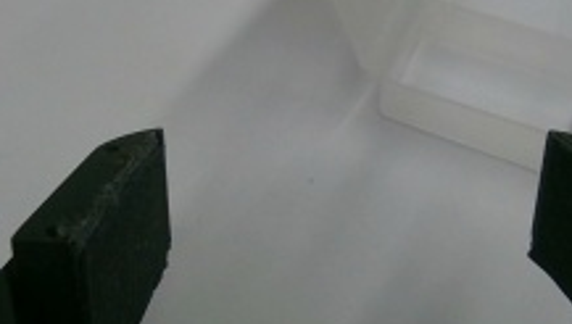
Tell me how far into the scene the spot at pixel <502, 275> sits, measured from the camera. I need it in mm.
About 166 millimetres
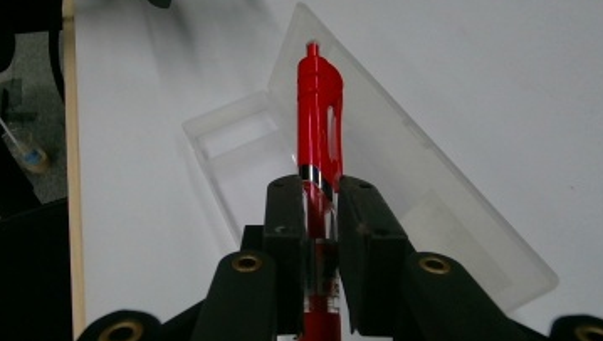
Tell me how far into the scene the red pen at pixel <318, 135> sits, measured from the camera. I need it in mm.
About 100 millimetres
